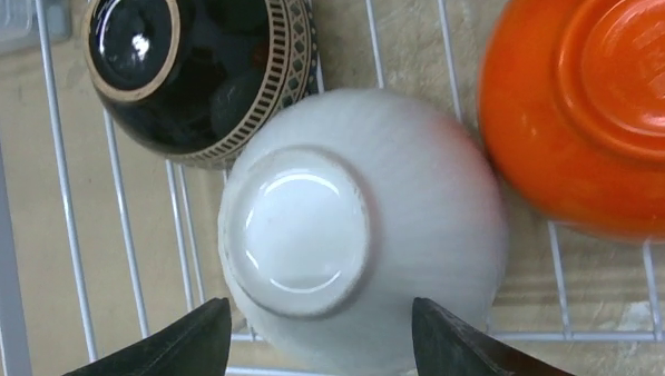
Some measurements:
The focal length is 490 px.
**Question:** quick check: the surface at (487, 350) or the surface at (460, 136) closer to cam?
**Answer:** The surface at (487, 350) is closer to the camera.

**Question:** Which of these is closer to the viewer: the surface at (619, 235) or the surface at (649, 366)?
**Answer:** Going with the surface at (619, 235).

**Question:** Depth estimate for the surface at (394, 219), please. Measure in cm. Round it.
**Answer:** The surface at (394, 219) sits about 15 cm away.

